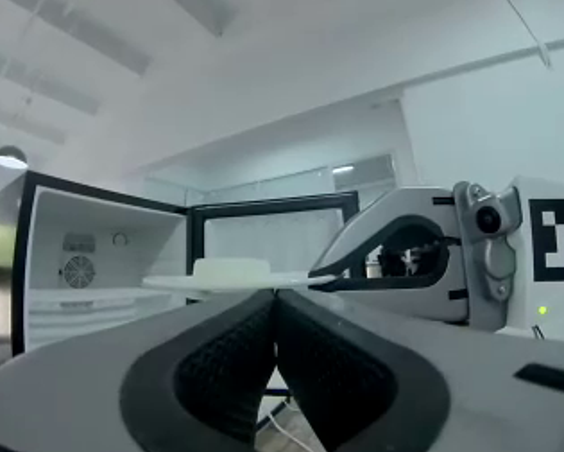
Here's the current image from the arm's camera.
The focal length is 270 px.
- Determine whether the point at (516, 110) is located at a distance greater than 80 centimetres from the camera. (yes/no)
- Yes
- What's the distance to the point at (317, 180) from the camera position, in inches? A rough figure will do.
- 166 inches
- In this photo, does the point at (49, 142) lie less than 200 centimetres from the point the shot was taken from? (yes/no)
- No
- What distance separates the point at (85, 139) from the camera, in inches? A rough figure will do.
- 177 inches
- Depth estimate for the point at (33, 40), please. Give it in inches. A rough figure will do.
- 98 inches
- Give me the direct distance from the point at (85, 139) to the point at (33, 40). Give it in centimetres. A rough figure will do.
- 222 centimetres
